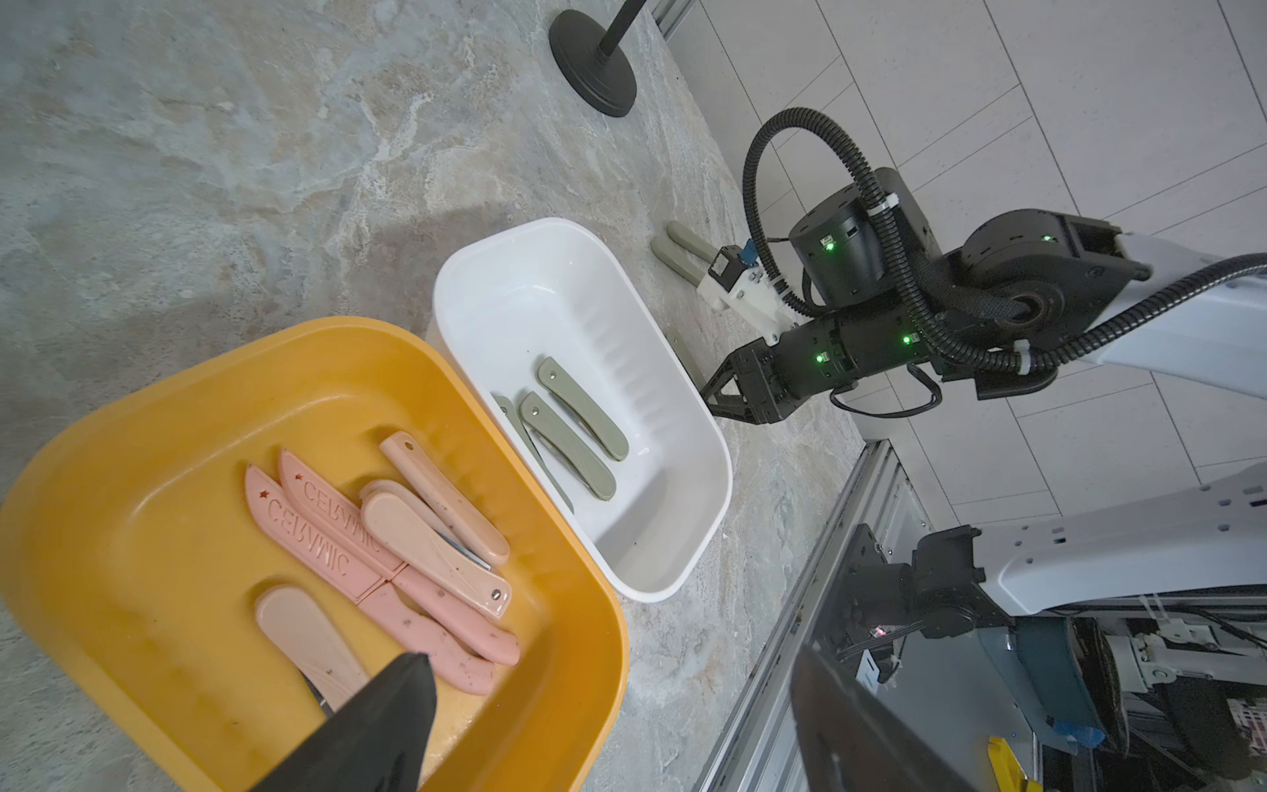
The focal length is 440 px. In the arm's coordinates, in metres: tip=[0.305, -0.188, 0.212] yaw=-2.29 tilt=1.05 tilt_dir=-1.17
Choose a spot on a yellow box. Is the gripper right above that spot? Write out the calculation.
Yellow box: pixel (138, 559)
Where the gripper would land: (405, 641)
Error right in the image ~ -0.111 m
Error up in the image ~ 0.031 m
Image right, in the arm's axes = (cos(yaw), sin(yaw)) = (cos(-2.29), sin(-2.29)) = (-0.659, -0.752)
Image up, in the arm's axes = (-sin(yaw), cos(yaw)) = (0.752, -0.659)
Move = error right * image right + error up * image up = -0.111 * (-0.659, -0.752) + 0.031 * (0.752, -0.659) = (0.096, 0.063) m
Goal = tip + move = (0.305, -0.188) + (0.096, 0.063) = (0.401, -0.125) m
Distance to move = sqrt(0.096**2 + 0.063**2) = 0.115 m
Lined up (within 0.02 m)? 0.115 >= 0.02, so no
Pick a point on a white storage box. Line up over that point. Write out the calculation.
White storage box: pixel (534, 292)
Where the gripper would land: (405, 641)
Error right in the image ~ 0.055 m
Error up in the image ~ 0.237 m
Image right, in the arm's axes = (cos(yaw), sin(yaw)) = (cos(-2.29), sin(-2.29)) = (-0.659, -0.752)
Image up, in the arm's axes = (-sin(yaw), cos(yaw)) = (0.752, -0.659)
Move = error right * image right + error up * image up = 0.055 * (-0.659, -0.752) + 0.237 * (0.752, -0.659) = (0.142, -0.198) m
Goal = tip + move = (0.305, -0.188) + (0.142, -0.198) = (0.447, -0.386) m
Distance to move = sqrt(0.142**2 + (-0.198)**2) = 0.244 m
Already lined up (within 0.02 m)? 0.244 >= 0.02, so no
